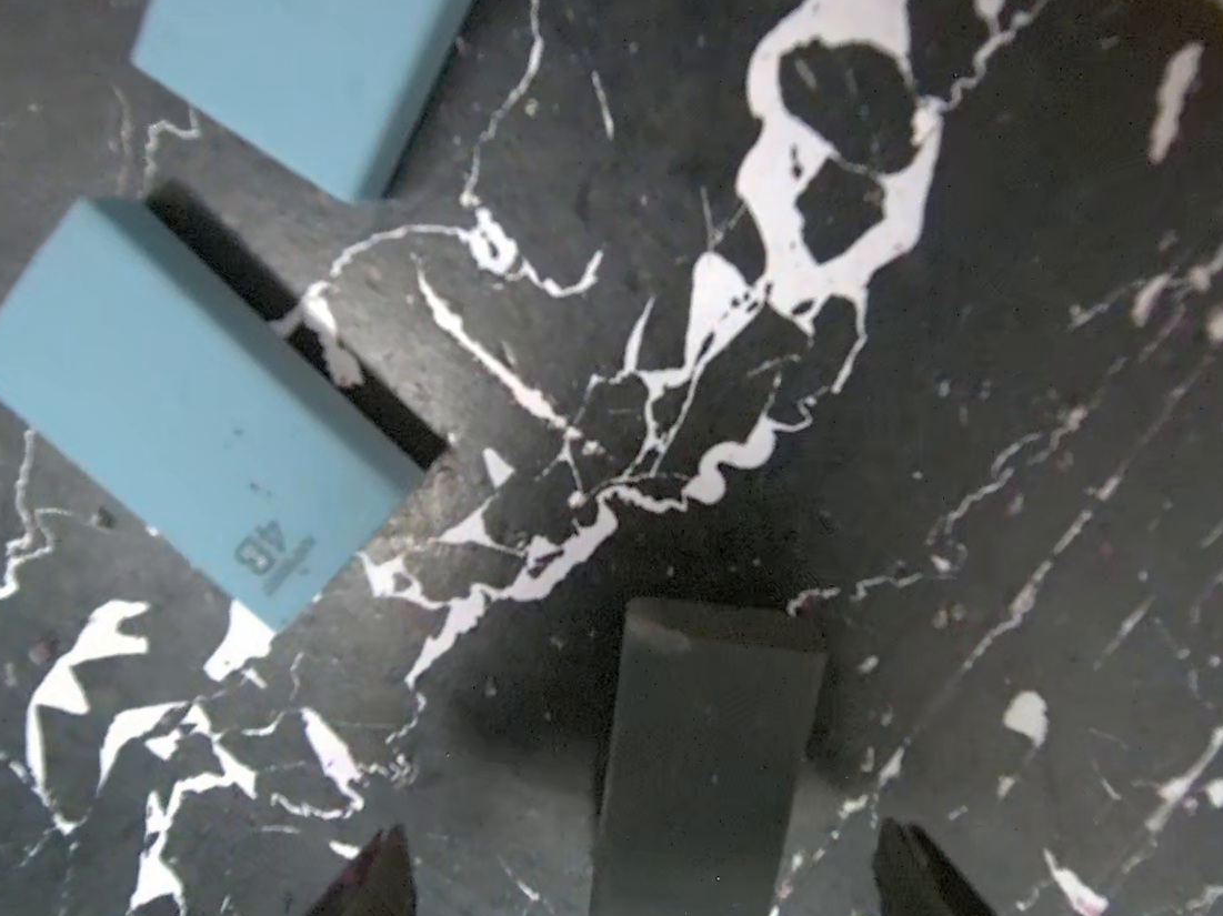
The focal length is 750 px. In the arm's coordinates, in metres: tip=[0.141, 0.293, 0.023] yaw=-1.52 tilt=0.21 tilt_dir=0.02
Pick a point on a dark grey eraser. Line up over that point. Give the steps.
Dark grey eraser: pixel (718, 670)
Where the gripper would land: (657, 841)
Gap right in the image ≈ 0.006 m
Gap up in the image ≈ 0.024 m
Image right, in the arm's axes = (cos(yaw), sin(yaw)) = (cos(-1.52), sin(-1.52)) = (0.051, -0.999)
Image up, in the arm's axes = (-sin(yaw), cos(yaw)) = (0.999, 0.051)
Move = gap right * image right + gap up * image up = 0.006 * (0.051, -0.999) + 0.024 * (0.999, 0.051) = (0.024, -0.005) m
New position = tip + move = (0.141, 0.293) + (0.024, -0.005) = (0.165, 0.288) m
Length of the move = sqrt(0.024^2 + (-0.005)^2) = 0.025 m
Lined up already (within 0.02 m)? 0.025 >= 0.02, so no
